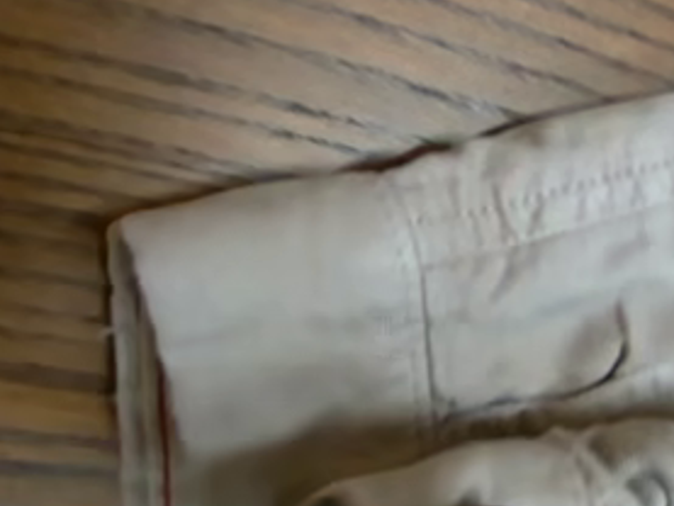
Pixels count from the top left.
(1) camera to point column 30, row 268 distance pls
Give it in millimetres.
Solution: Point column 30, row 268 sits about 126 millimetres away.
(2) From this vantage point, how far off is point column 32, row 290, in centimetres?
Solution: Looks like 12.6 centimetres.
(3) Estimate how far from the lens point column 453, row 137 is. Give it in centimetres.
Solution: 13.9 centimetres from the camera.
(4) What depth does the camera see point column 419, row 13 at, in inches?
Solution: 5.4 inches or so.
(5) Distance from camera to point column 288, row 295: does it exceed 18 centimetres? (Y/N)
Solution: N.
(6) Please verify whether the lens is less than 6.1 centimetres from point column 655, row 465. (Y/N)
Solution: N.
